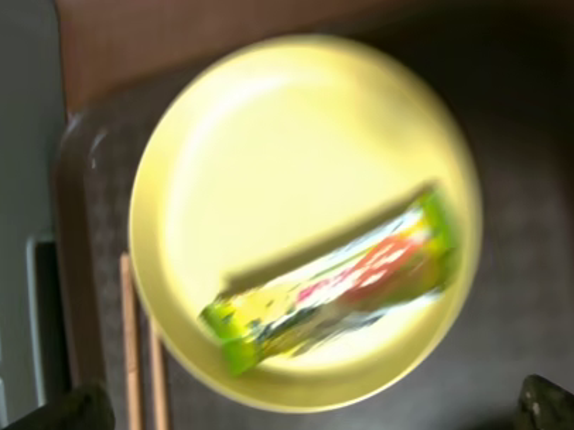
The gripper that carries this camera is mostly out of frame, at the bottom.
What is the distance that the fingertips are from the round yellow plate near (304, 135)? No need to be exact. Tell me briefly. Around 17 cm to the round yellow plate.
